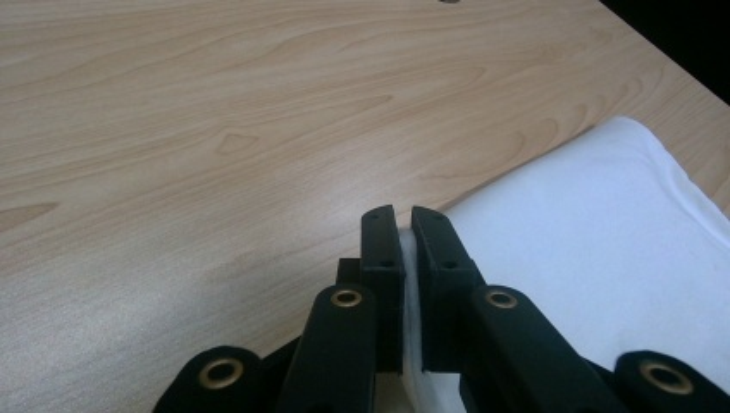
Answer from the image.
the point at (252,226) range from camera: 15.9 centimeters
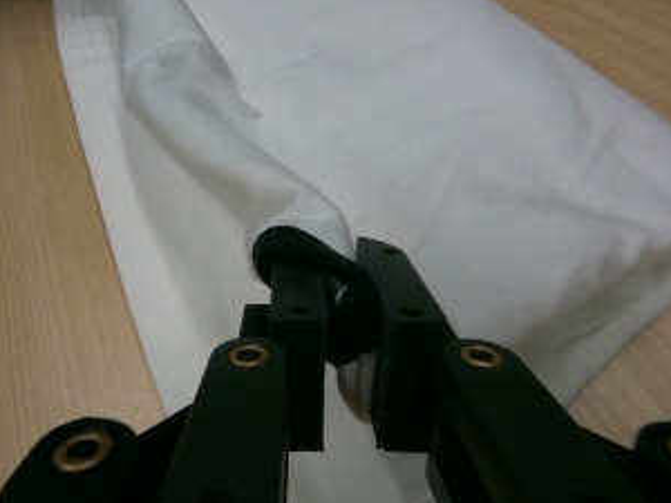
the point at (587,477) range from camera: 5.1 centimeters
